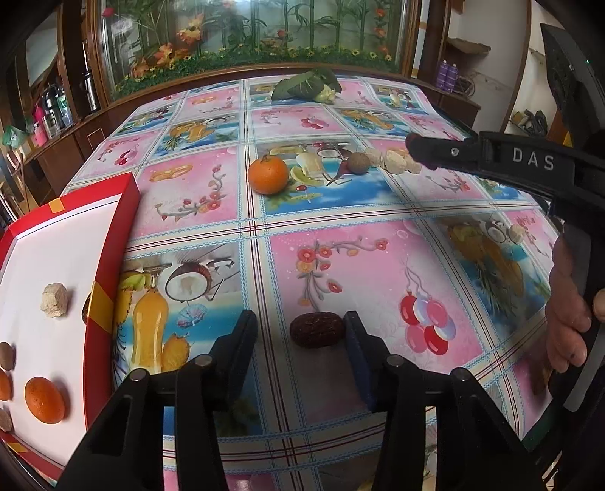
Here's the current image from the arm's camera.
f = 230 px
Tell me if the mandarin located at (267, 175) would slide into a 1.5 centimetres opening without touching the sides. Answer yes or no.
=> no
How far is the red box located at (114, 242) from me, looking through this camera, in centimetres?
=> 13.5
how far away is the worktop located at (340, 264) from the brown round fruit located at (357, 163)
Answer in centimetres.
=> 11.5
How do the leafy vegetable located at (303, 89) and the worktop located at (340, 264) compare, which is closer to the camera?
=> worktop
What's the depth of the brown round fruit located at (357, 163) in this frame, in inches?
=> 8.3
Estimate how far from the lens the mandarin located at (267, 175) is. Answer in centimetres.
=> 17.9
